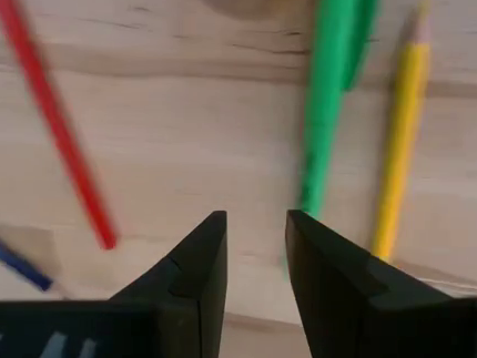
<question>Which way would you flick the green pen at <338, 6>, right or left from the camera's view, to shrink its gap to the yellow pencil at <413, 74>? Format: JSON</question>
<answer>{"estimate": "right"}</answer>
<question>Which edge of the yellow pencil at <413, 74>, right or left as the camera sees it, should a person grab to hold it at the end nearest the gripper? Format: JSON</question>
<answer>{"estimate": "left"}</answer>
